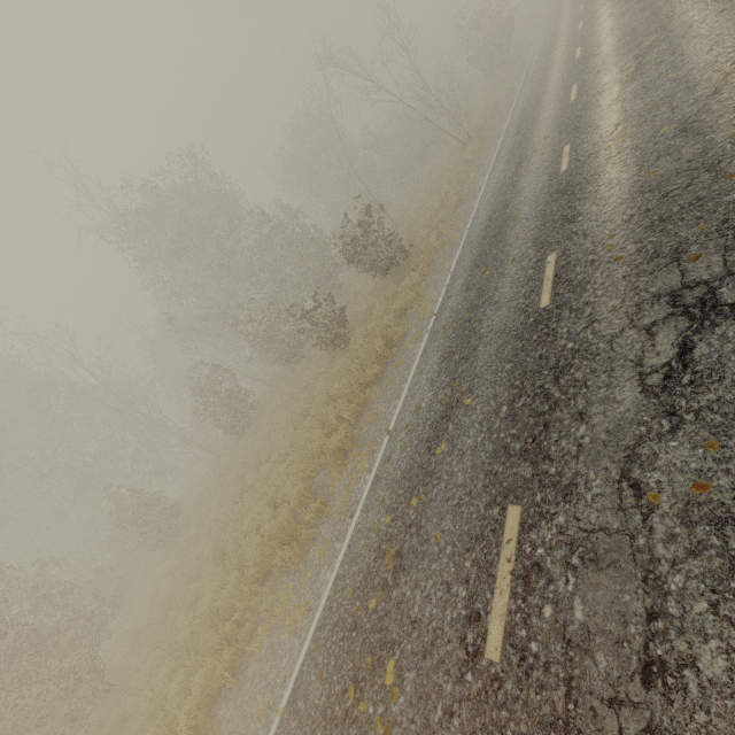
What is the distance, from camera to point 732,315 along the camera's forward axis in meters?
3.68

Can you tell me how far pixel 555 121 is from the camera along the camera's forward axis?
11836 mm

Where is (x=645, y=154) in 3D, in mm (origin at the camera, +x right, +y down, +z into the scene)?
(5000, -3825, 6598)

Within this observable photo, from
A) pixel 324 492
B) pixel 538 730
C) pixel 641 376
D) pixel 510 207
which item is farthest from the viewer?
pixel 510 207

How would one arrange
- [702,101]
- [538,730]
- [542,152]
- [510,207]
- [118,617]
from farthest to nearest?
[118,617]
[542,152]
[510,207]
[702,101]
[538,730]

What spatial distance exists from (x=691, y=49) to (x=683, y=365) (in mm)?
8534

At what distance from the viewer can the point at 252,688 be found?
662cm

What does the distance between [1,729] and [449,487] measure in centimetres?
1392

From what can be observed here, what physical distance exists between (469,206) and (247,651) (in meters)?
15.8

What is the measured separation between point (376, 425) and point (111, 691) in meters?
13.6

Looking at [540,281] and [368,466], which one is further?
[368,466]

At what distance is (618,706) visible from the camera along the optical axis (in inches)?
102

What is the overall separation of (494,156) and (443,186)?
3229 millimetres

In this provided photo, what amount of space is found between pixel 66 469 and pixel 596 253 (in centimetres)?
2758

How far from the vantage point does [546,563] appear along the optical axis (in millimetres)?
3588

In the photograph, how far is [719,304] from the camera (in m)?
3.84

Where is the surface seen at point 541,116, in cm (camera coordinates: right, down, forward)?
(638, -921, 1348)

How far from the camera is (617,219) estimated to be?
607cm

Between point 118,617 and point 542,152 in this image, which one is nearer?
point 542,152

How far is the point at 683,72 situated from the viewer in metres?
7.37

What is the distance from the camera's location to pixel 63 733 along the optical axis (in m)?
9.95
